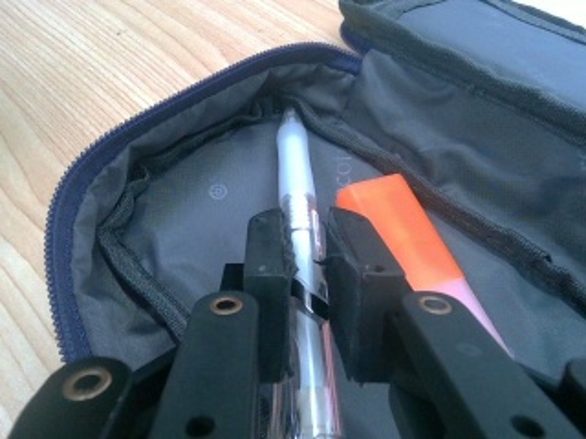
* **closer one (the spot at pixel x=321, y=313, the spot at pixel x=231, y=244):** the spot at pixel x=321, y=313
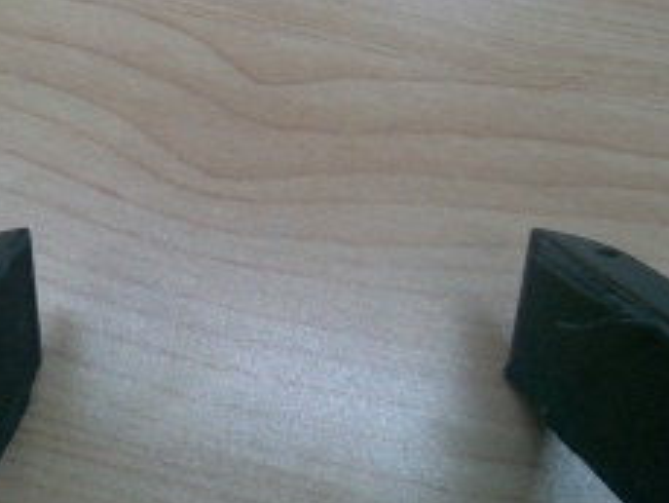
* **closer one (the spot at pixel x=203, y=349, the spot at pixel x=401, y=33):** the spot at pixel x=203, y=349
